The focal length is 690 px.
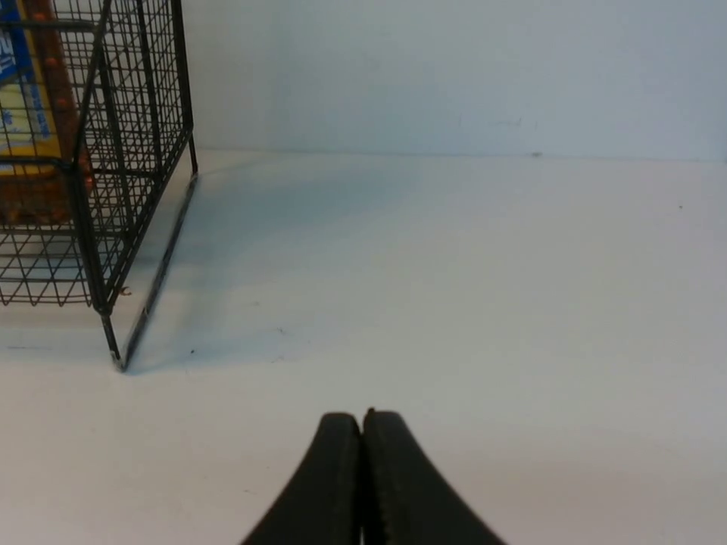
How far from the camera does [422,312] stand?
1.376 feet

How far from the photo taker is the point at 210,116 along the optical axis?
22.96 inches

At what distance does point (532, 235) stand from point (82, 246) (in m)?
0.308

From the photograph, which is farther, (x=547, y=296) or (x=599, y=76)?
(x=599, y=76)

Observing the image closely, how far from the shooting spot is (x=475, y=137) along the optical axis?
0.594 meters

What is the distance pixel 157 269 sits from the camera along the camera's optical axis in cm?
44.1

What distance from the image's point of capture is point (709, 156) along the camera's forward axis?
605mm

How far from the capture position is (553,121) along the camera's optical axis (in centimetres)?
58.7

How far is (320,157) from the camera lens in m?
0.591

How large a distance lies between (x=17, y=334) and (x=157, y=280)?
0.284 ft

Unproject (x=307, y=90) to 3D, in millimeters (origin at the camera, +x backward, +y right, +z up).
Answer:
(-569, -46, 150)

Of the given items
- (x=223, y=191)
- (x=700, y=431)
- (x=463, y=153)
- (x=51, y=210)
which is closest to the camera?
(x=700, y=431)

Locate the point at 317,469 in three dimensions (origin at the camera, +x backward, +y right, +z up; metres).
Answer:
(-0.093, -0.006, -0.027)

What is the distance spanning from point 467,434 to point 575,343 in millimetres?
102

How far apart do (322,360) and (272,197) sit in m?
0.189

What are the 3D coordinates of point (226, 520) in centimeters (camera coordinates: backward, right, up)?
(-29.4, -5.9, -10.7)

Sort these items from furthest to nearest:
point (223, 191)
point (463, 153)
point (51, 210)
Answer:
point (463, 153) → point (223, 191) → point (51, 210)

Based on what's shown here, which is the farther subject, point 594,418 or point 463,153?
point 463,153

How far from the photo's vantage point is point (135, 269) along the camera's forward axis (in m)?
0.439

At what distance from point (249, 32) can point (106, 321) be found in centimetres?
29.1

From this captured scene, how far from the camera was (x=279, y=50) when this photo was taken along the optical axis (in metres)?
0.550

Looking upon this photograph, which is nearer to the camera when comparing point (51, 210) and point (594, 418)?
point (594, 418)

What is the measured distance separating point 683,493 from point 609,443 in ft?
0.124
